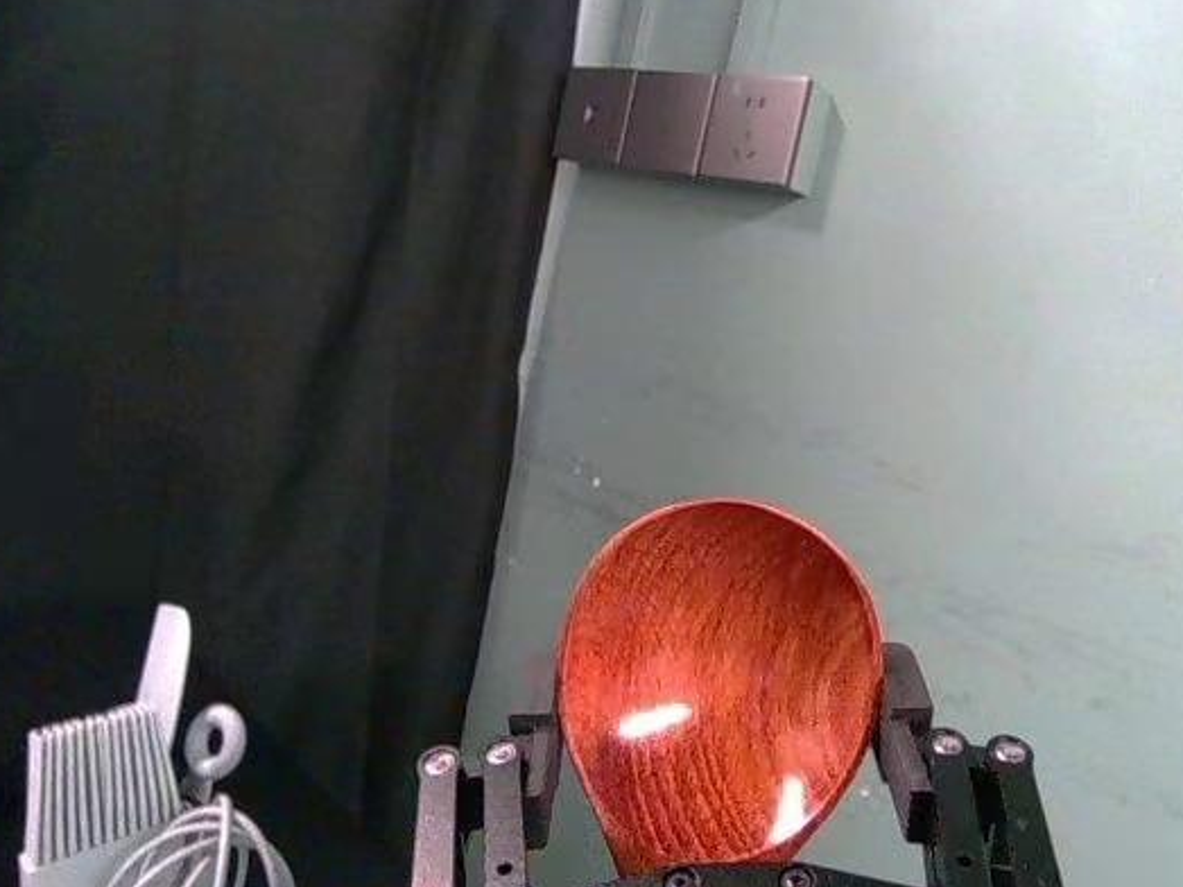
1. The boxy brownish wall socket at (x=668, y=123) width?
0.086 metres
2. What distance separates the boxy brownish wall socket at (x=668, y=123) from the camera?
0.753 metres
